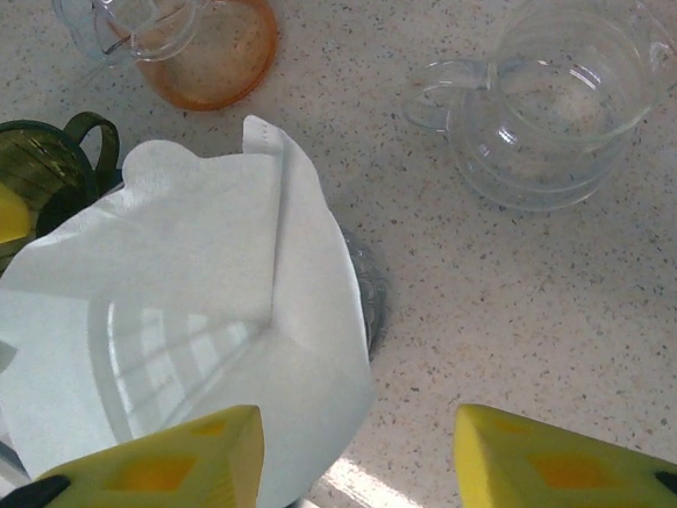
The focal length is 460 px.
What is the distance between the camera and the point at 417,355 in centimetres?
29.3

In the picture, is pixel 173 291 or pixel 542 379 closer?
pixel 173 291

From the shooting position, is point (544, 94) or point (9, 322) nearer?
point (9, 322)

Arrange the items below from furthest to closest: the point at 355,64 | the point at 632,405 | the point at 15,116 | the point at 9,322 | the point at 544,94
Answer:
the point at 15,116, the point at 355,64, the point at 544,94, the point at 632,405, the point at 9,322

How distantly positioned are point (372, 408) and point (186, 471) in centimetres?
24.0

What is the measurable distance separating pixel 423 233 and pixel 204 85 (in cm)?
19.7

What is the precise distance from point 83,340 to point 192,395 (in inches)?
1.35

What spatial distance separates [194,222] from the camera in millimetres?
118

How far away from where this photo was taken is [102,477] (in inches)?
2.54

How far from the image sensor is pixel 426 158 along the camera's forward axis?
1.012ft

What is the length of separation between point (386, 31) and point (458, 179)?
12.0cm

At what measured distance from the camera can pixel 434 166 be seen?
30.7 cm

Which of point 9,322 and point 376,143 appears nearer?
point 9,322

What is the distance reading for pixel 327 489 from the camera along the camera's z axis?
29.2 cm

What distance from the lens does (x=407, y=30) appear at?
0.322 metres

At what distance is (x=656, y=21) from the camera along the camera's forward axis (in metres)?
0.293

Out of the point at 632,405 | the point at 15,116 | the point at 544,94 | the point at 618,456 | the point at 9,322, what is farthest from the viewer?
the point at 15,116

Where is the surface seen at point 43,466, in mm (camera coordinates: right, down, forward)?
(-78, 56, 121)

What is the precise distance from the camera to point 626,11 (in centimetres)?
29.8

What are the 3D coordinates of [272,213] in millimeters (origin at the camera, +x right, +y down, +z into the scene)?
(-17, -11, 122)

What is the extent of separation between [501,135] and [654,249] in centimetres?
11.9

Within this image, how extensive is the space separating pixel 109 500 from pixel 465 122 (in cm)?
29.9

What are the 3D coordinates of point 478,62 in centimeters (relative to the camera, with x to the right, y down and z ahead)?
(9.6, -13.2, 31.0)
